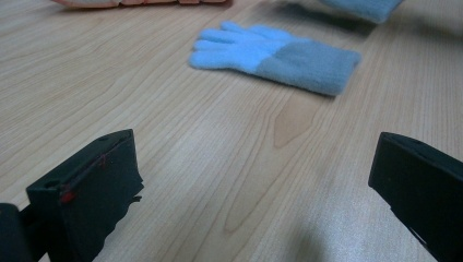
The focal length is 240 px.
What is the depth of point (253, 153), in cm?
14.3
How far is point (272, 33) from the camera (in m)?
0.22
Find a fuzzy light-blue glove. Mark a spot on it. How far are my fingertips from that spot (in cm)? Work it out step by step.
Where the fingertips would meet: at (251, 146), depth ≈ 11.4 cm
Fuzzy light-blue glove: at (259, 50), depth ≈ 19.3 cm
Forward = object depth - fingertip depth = 19.3 - 11.4 = 7.9 cm
Right of the fingertips ≈ 1.3 cm
Down from the fingertips ≈ -7.3 cm
Distance = √(forward² + right² + down²) = √(7.9² + 1.3² + (-7.3)²) = 10.8 cm
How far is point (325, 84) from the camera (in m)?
0.17
